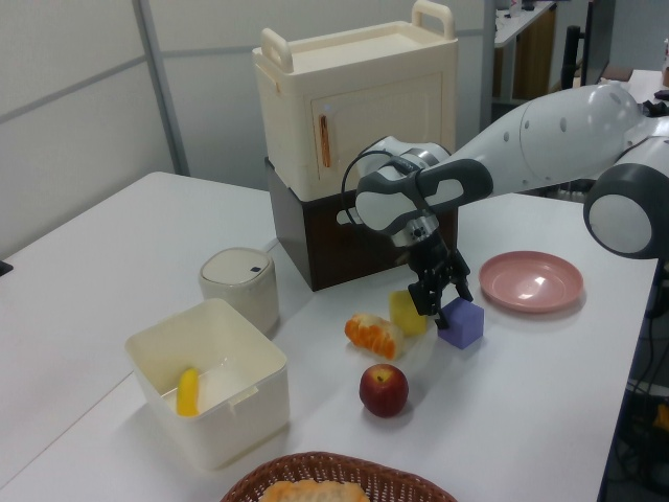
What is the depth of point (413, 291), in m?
1.098
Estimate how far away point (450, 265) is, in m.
1.151
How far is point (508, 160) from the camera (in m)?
0.793
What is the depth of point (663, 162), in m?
0.651
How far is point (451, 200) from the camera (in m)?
0.855
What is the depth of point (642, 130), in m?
0.707
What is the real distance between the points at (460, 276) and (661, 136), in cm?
51.2
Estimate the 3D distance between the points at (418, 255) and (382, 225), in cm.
16.0
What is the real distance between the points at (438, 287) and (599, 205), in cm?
47.0
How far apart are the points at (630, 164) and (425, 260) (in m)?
0.472
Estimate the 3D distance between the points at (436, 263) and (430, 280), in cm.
3.4
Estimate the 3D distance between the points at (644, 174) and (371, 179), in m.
0.403
